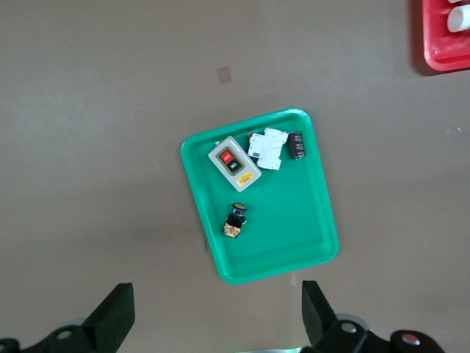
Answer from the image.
the green tray located at (288,234) real width - 27.0 cm
